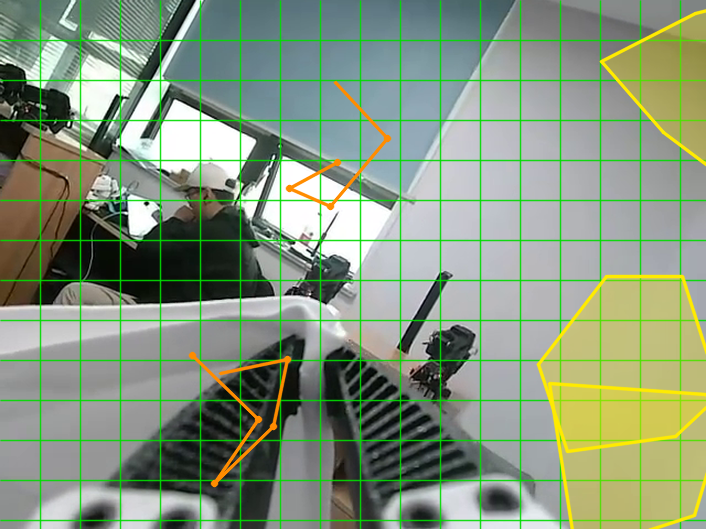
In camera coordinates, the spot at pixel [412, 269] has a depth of 2.1 metres.
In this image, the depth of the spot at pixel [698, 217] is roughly 1.8 metres.
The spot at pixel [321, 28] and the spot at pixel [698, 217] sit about 1.8 metres from each other.
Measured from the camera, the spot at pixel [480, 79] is 2.1 metres away.
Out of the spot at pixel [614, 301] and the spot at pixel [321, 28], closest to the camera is the spot at pixel [614, 301].
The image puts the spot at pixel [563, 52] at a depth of 2.0 metres.
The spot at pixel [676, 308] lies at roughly 1.8 metres from the camera.
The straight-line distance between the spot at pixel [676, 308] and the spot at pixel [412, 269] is 1.0 metres.
